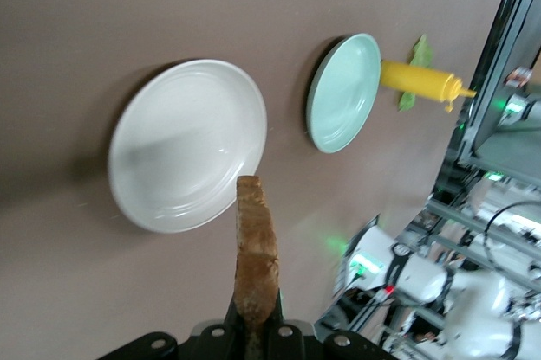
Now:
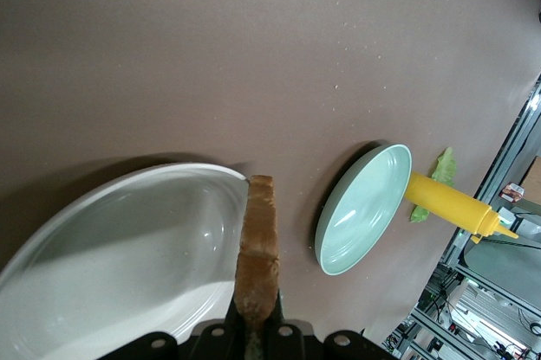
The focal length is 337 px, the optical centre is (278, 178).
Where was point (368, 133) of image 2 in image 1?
[334, 30]
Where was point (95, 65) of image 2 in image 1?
[130, 5]
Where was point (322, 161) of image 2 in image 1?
[298, 57]
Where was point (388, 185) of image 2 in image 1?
[364, 74]
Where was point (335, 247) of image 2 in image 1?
[328, 131]
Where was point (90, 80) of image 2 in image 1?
[129, 15]
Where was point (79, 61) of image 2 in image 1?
[121, 4]
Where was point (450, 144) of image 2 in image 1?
[423, 32]
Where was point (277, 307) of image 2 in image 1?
on the gripper
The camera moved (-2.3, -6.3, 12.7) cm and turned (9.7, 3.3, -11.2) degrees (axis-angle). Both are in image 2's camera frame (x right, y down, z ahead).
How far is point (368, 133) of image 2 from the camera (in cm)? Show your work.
In image 1: (334, 30)
Lens distortion: small
With the camera's turn undone = (334, 30) rotated by (-9.7, -3.3, 11.2) degrees = (332, 105)
Parallax in x = 332 - 368 = -36 px
Pixels from centre = 332 - 278 = 54 px
Depth = (focal length · move right - pixels from centre · move ahead) / parallax = (337 · (-2.3) - 54 · 12.7) / (-36) = (-775.1 - 685.8) / (-36) = -1460.9 / (-36) = 40.6 cm
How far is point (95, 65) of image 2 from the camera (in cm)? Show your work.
In image 1: (130, 5)
Lens distortion: small
With the camera's turn undone = (130, 5) rotated by (-9.7, -3.3, 11.2) degrees = (148, 43)
Parallax in x = 148 - 95 = 53 px
Pixels from centre = 148 - 278 = -130 px
Depth = (focal length · move right - pixels from centre · move ahead) / parallax = (337 · (-2.3) - (-130) · 12.7) / 53 = (-775.1 - (-1651)) / 53 = 875.9 / 53 = 16.5 cm
